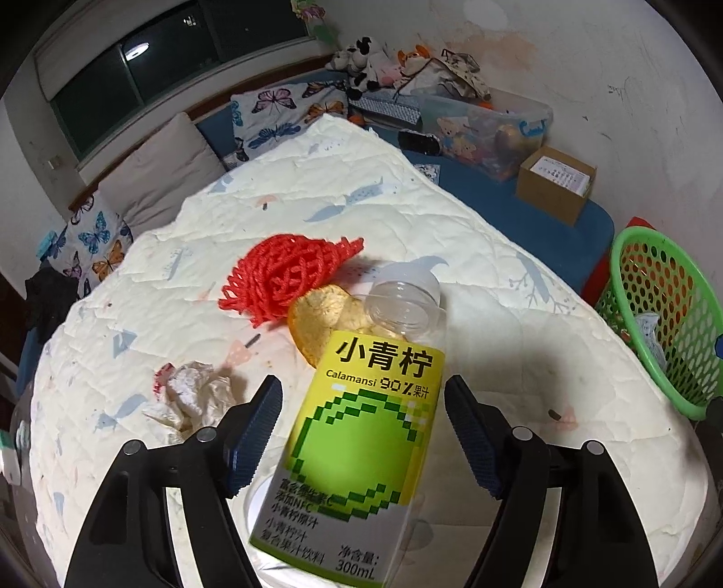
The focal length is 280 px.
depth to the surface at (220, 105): 113.5 centimeters
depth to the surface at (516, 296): 17.4 centimeters
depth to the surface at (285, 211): 28.5 centimeters
